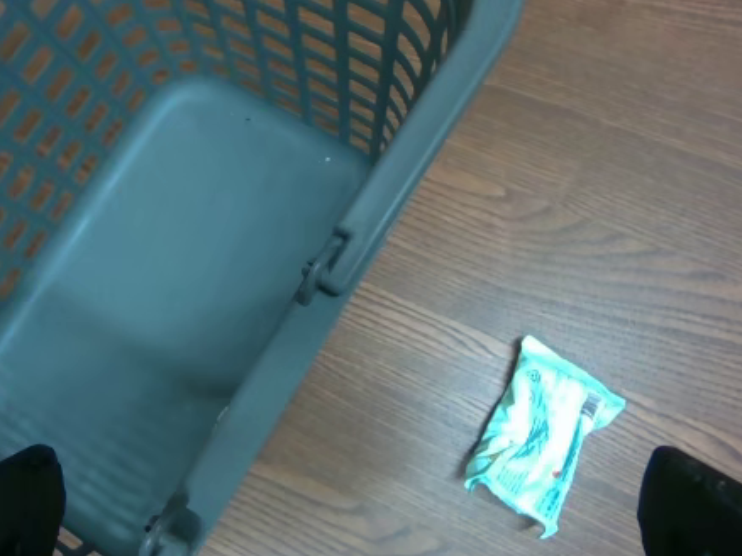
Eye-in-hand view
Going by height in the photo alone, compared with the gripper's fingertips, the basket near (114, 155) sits higher.
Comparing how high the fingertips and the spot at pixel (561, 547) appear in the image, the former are higher.
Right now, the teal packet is 14 inches from the gripper tips.
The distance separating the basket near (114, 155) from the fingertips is 17 inches.
